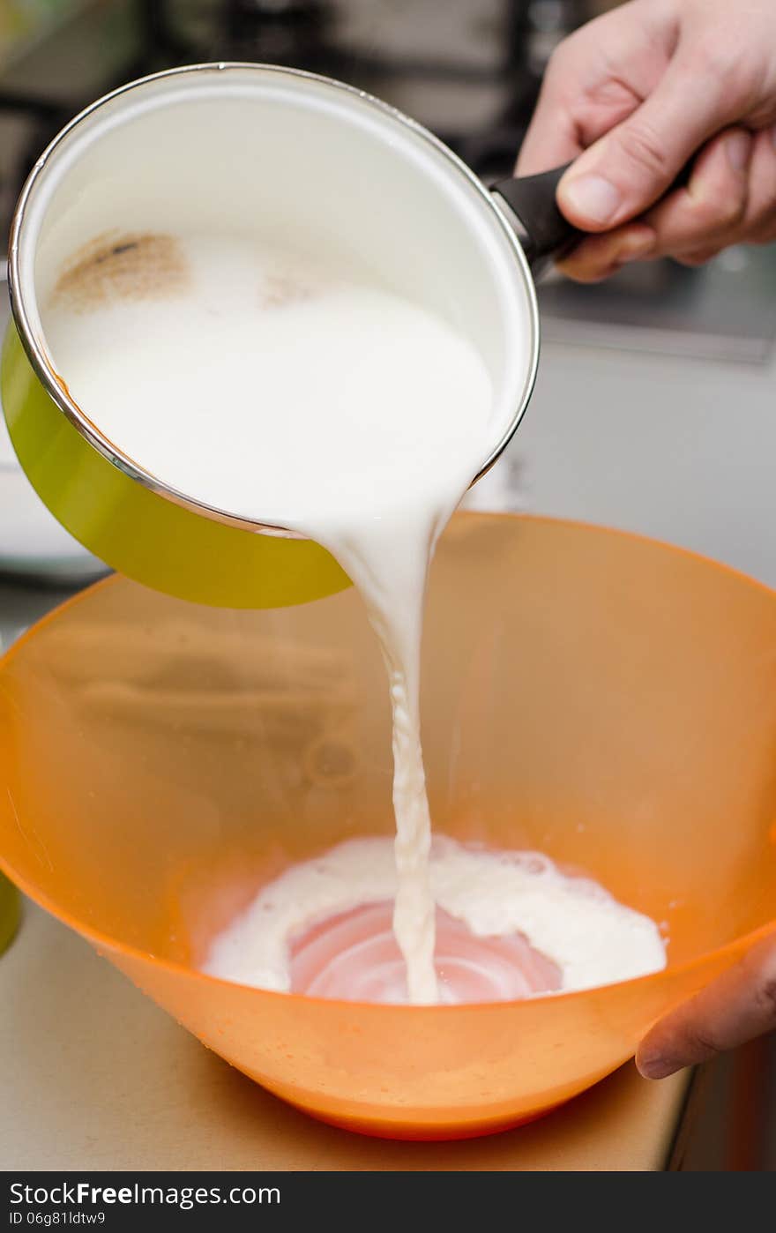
<question>Planning a pinch grasp on the metal pot rim at (78,412): how wide is it?</question>
<answer>Approximately 14.4 centimetres.</answer>
<question>Which is closest to the camera between the metal pot rim at (78,412) and the black pot handle at (540,216)?</question>
<answer>The metal pot rim.</answer>
